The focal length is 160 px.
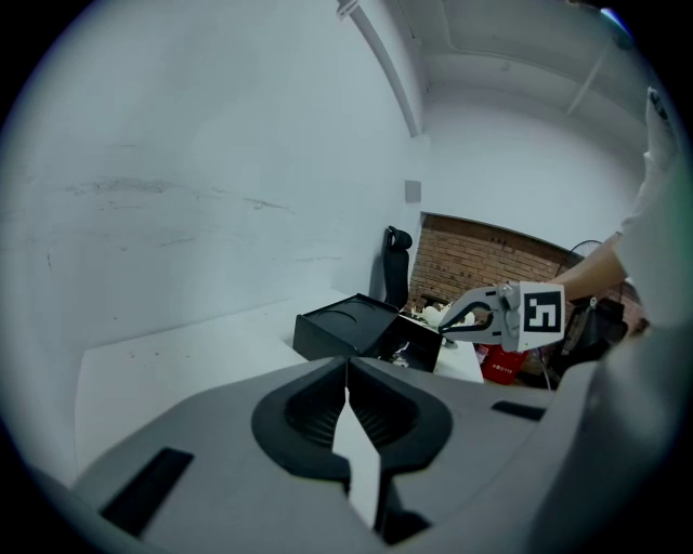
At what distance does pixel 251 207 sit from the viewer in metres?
0.35

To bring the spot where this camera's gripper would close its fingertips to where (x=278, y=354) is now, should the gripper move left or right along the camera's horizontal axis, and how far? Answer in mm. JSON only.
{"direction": "left", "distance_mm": 143}

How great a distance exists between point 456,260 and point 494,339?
1.63 meters

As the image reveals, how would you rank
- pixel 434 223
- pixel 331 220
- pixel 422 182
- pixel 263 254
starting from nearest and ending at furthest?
1. pixel 263 254
2. pixel 331 220
3. pixel 422 182
4. pixel 434 223

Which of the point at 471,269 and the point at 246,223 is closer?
the point at 246,223

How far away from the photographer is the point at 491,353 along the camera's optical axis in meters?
1.23

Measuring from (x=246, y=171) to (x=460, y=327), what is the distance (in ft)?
1.80

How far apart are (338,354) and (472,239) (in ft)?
5.96

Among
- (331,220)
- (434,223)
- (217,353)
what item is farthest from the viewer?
(434,223)

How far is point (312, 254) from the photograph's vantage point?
1.968 ft

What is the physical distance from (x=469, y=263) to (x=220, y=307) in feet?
6.38

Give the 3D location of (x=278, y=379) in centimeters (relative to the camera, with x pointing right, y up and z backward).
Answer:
(-3.2, -4.8, -6.7)

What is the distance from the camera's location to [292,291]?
1.843 ft

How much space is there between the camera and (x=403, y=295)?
140.2 centimetres

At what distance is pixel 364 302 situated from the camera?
47.5 centimetres

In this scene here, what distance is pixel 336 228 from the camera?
683 millimetres

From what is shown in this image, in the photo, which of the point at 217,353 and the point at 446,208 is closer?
the point at 217,353

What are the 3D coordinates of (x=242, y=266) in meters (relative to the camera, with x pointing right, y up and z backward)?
(-0.268, 0.027, -0.379)

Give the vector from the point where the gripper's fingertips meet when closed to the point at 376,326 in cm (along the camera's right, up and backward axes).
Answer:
(5.7, -5.3, -23.4)

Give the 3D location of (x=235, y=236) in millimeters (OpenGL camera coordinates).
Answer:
(-266, 99, -344)

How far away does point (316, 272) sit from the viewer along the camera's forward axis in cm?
65.2

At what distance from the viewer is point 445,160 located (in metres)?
1.29

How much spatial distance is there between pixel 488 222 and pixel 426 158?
85.9 cm

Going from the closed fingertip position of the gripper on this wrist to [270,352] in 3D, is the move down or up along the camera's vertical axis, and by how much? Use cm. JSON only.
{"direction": "down", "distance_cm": 9.8}

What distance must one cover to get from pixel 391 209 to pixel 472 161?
41.63 inches

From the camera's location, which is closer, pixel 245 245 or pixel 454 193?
pixel 245 245

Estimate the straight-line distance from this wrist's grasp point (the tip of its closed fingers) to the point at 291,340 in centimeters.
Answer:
28.8
